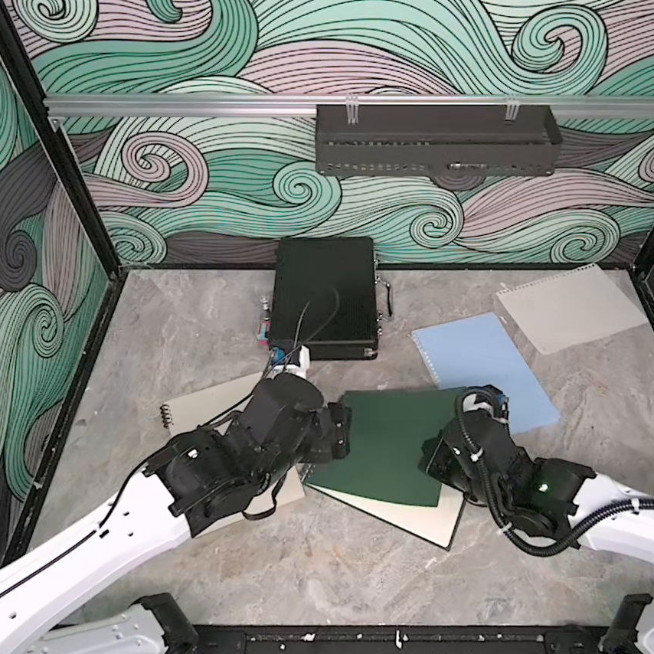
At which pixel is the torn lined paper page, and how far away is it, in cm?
(577, 306), 116.8 cm
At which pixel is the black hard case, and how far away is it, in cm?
(326, 289), 114.1 cm
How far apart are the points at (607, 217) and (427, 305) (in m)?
0.434
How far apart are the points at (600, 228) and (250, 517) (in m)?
1.001
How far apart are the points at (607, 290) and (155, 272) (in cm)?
99.5
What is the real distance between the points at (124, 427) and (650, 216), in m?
1.128
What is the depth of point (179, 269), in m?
1.247
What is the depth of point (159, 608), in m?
0.662
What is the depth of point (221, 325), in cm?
113.9
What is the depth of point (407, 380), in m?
1.047
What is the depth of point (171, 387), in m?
1.040
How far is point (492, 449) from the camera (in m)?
0.608
